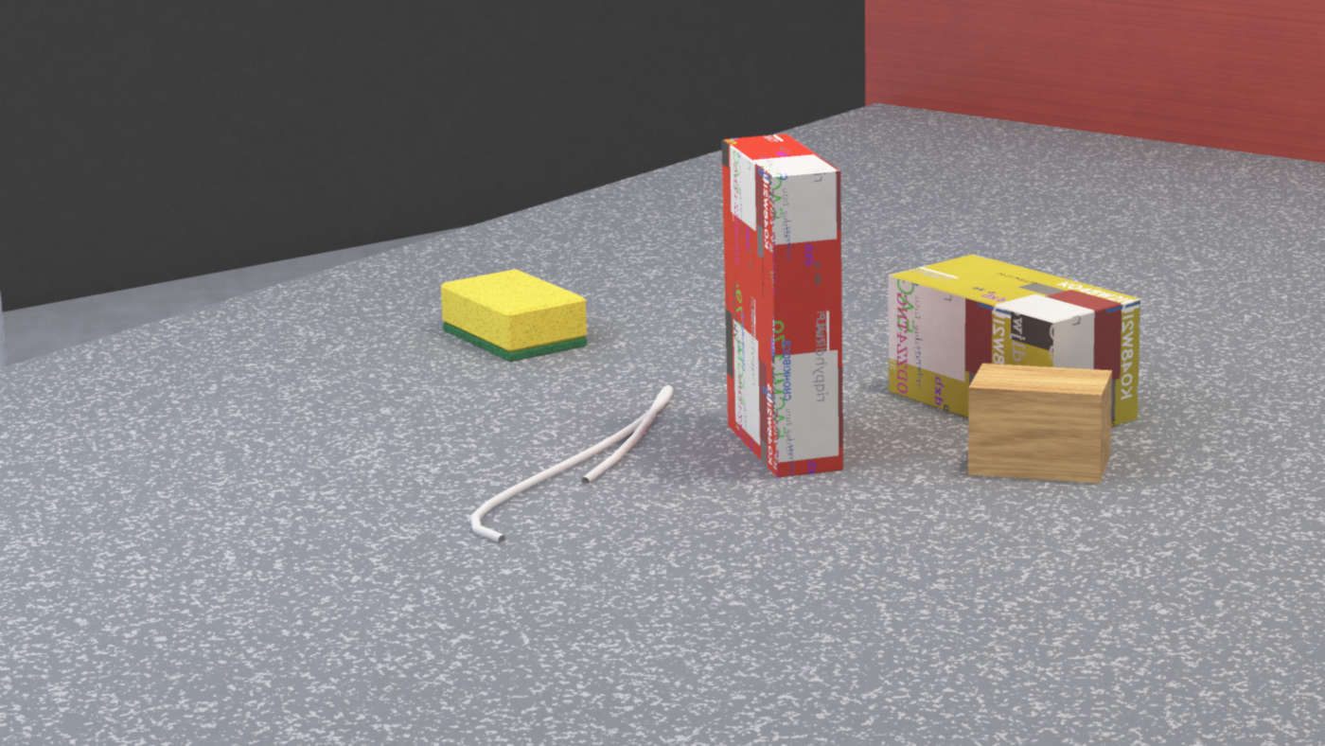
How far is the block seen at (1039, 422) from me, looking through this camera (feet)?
5.0
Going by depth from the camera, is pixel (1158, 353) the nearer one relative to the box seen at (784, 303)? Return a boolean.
false
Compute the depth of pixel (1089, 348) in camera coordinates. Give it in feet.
5.2
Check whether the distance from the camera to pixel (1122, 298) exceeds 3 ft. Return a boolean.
true
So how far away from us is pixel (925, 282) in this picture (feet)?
5.4
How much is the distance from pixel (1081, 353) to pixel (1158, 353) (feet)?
0.6
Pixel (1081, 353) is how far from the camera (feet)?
5.2
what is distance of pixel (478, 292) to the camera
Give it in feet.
5.9
